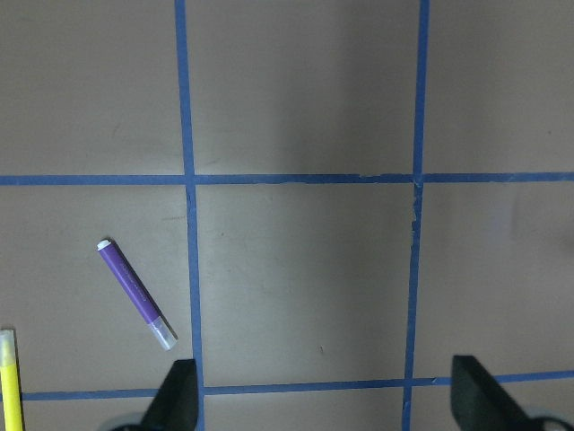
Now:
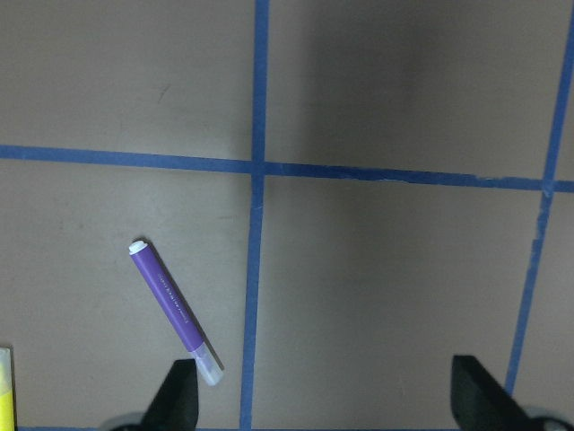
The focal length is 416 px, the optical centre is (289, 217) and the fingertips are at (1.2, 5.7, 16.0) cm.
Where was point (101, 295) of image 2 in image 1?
[79, 284]
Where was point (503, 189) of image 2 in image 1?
[382, 183]
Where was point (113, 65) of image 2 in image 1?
[78, 112]
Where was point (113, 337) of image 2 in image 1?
[90, 316]
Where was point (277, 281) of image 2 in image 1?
[213, 266]
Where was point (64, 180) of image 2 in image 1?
[47, 198]
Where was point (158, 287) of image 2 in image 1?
[121, 275]
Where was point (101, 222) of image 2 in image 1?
[76, 227]
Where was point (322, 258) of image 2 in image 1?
[247, 246]
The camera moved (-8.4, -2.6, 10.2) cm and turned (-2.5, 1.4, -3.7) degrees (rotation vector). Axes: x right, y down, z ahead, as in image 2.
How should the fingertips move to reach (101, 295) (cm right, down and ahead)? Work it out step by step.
Same point in image 1: (79, 284)
Lens distortion: small
Without the rotation = (79, 284) rotated by (2.5, -1.4, 3.7) degrees = (64, 252)
Shift in y = 252 - 295 = -43 px
Pixels from centre = 252 - 217 = 35 px
Depth = (focal length * move down - pixels from centre * move ahead) / shift = (416 * (-2.6) - 35 * 10.2) / (-43) = (-1081.6 - 357) / (-43) = -1438.6 / (-43) = 33.5 cm
Right of the camera = (x - centre x) * depth / focal length = (101 - 289) * 33.5 / 416 = -15.1 cm
Down from the camera = (y - centre y) * depth / focal length = (295 - 217) * 33.5 / 416 = 6.3 cm
From the fingertips = (right, down, depth) - fingertips = (-15.1, 6.3, 33.5) - (1.2, 5.7, 16.0) = (-16.3, 0.6, 17.5) cm
Would closing now pinch that exact spot? no
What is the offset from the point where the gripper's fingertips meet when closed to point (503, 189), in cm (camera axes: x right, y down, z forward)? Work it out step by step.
Same point in image 1: (382, 183)
Lens distortion: small
Without the rotation = (382, 183) rotated by (2.5, -1.4, 3.7) degrees = (374, 171)
Shift in x = 374 - 503 = -129 px
Pixels from centre = 374 - 289 = 85 px
Depth = (focal length * move right - pixels from centre * move ahead) / shift = (416 * (-8.4) - 85 * 10.2) / (-129) = (-3494.4 - 867) / (-129) = -4361.4 / (-129) = 33.8 cm
Right of the camera = (x - centre x) * depth / focal length = (503 - 289) * 33.8 / 416 = 17.4 cm
Down from the camera = (y - centre y) * depth / focal length = (189 - 217) * 33.8 / 416 = -2.3 cm
From the fingertips = (right, down, depth) - fingertips = (17.4, -2.3, 33.8) - (1.2, 5.7, 16.0) = (16.2, -8.0, 17.8) cm
Would closing now pinch that exact spot? no
